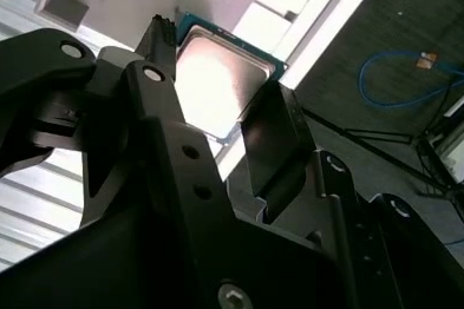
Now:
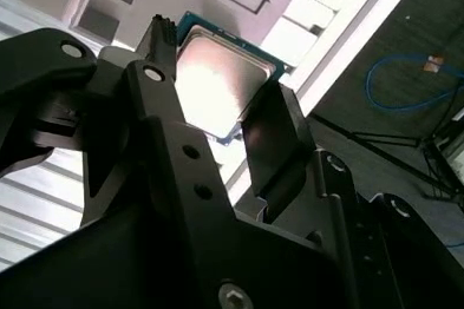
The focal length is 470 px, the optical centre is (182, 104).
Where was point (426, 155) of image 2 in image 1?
[419, 151]
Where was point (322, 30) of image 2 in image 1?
[296, 15]
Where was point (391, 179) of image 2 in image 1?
[385, 177]
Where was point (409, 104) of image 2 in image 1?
[402, 101]
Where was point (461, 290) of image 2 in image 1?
on the gripper
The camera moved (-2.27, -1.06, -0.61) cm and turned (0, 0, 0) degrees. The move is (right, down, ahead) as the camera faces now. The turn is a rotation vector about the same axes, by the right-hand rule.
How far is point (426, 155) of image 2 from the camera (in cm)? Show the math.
Same point in image 1: (419, 151)
Lens distortion: small
Corrected for the turn = (419, 151) rotated by (0, 0, 0) degrees = (419, 151)
Disparity in x = 419 - 426 = -7 px, too small to triangulate
Estimated depth: about 129.4 cm
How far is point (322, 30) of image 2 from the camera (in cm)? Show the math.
Same point in image 1: (296, 15)
Lens distortion: small
Corrected for the turn = (296, 15) rotated by (0, 0, 0) degrees = (296, 15)
Disparity in x = 296 - 322 = -26 px
Pixels from centre = 296 - 182 = 114 px
Depth = (focal length * move right - pixels from centre * move ahead) / disparity = (470 * (-2.27) - 114 * (-0.61)) / (-26) = (-1066.9 - (-69.54)) / (-26) = -997.36 / (-26) = 38.4 cm
